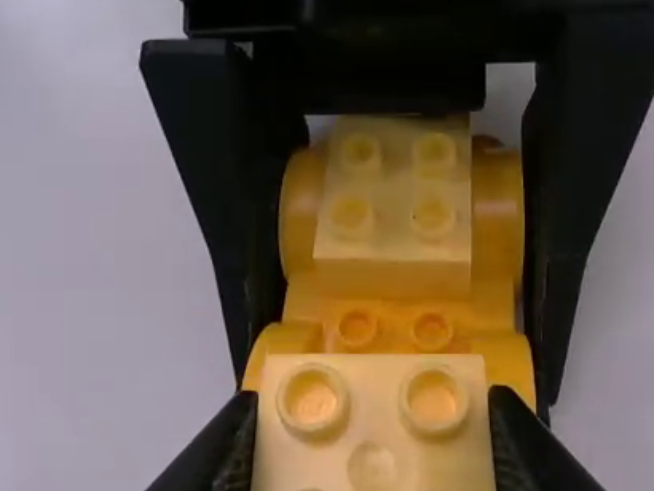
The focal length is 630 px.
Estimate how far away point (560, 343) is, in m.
0.128
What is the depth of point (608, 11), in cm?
10.9
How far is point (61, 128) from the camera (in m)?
0.208
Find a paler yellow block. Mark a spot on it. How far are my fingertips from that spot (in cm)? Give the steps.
Where the fingertips would meet: at (376, 424), depth ≈ 9.5 cm
Paler yellow block: at (372, 459), depth ≈ 8.3 cm
Ahead = object depth - fingertip depth = 8.3 - 9.5 = -1.2 cm
Right of the fingertips ≈ -0.1 cm
Down from the fingertips ≈ 0.0 cm
Distance = √(ahead² + right² + down²) = √((-1.2)² + (-0.1)² + 0.0²) = 1.2 cm
